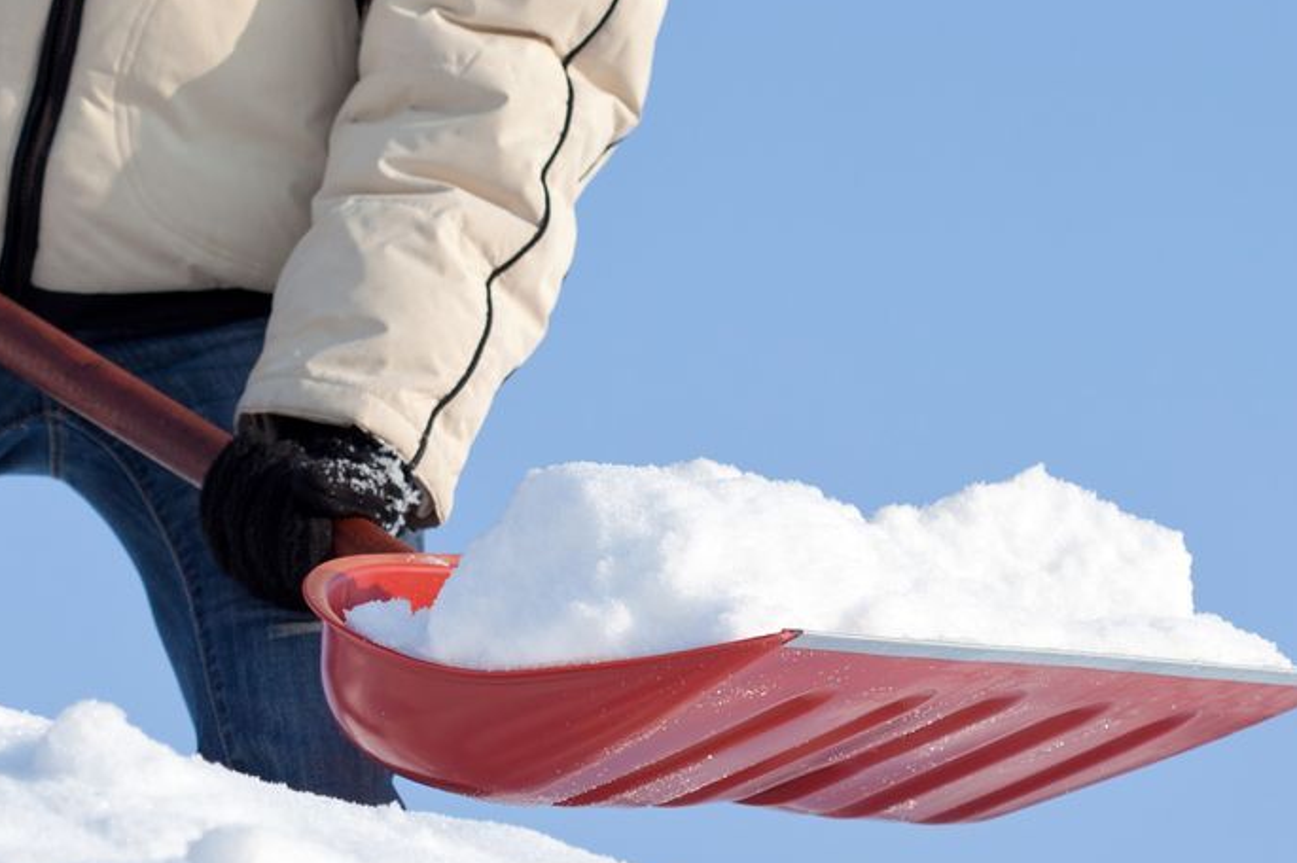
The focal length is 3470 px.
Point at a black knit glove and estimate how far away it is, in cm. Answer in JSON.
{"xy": [302, 498], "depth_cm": 212.7}
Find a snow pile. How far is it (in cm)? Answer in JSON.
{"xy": [803, 570], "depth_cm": 200.3}
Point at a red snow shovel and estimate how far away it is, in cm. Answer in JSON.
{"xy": [419, 704], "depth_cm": 207.7}
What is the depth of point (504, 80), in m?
2.204
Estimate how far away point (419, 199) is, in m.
2.181
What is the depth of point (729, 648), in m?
1.954
